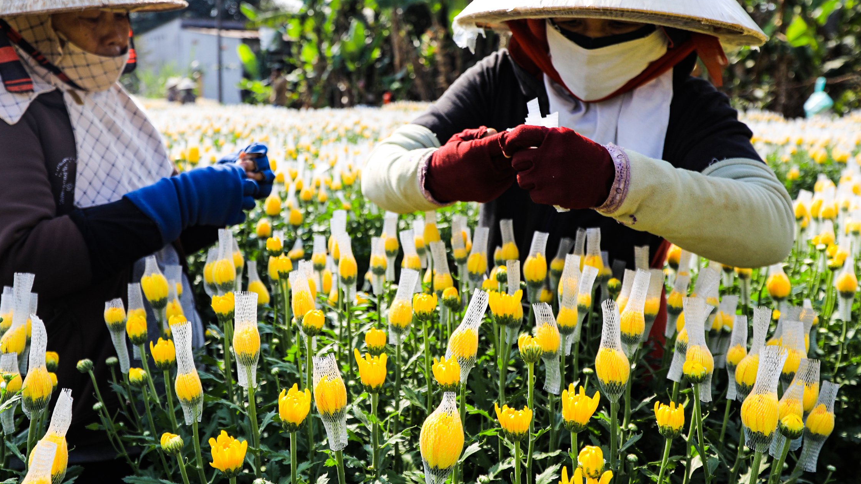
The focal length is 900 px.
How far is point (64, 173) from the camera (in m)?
1.425
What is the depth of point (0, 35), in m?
1.409
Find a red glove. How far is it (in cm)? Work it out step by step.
Position in the image: (560, 166)
Opposite edges: (505, 141), (609, 189)
Size in pixels = √((609 − 505)² + (189 − 141)²) = 115 px
Physical size ≈ 13.5 cm
Distance = focal length × physical size ÷ size in pixels = 900 × 13.5 ÷ 115 = 105.7 cm
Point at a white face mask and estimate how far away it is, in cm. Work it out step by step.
Position in the image: (602, 63)
Opposite edges: (552, 65), (665, 52)
Size in pixels = √((665 − 552)² + (65 − 52)²) = 114 px
Physical size ≈ 16.7 cm
Distance = focal length × physical size ÷ size in pixels = 900 × 16.7 ÷ 114 = 131.8 cm
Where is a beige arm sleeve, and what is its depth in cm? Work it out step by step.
Position in the image: (710, 209)
Opposite edges: (626, 189), (794, 228)
Size in pixels = √((794 − 626)² + (228 − 189)²) = 172 px
Physical size ≈ 21.8 cm
Distance = focal length × physical size ÷ size in pixels = 900 × 21.8 ÷ 172 = 114.1 cm
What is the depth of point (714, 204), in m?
1.130
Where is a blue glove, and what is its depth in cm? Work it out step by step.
Position in the image: (197, 199)
Opposite edges: (137, 207), (257, 189)
Size in pixels = √((257 − 137)² + (207 − 189)²) = 121 px
Physical size ≈ 19.3 cm
Distance = focal length × physical size ÷ size in pixels = 900 × 19.3 ÷ 121 = 143.6 cm
